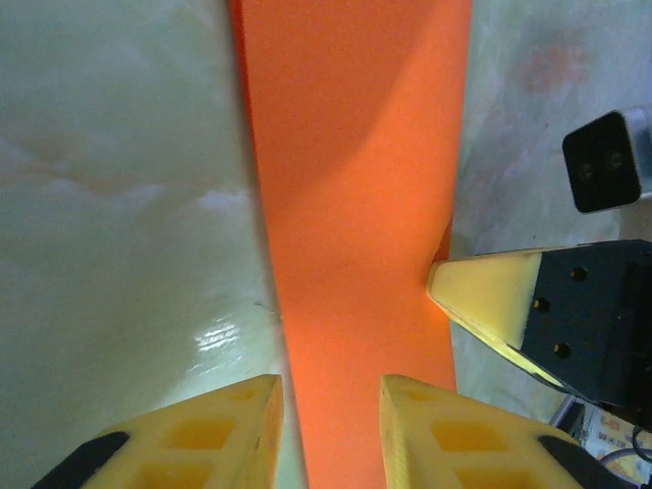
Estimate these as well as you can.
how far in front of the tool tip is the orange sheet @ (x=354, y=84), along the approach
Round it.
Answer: The orange sheet @ (x=354, y=84) is 7 centimetres ahead.
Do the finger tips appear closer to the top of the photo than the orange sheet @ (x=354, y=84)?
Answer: No.
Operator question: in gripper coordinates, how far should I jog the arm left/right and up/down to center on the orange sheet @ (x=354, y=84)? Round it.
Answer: Move the gripper 1 centimetre to the right and 6 centimetres up.
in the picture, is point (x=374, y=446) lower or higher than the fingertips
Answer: Point (x=374, y=446) is lower in the picture.
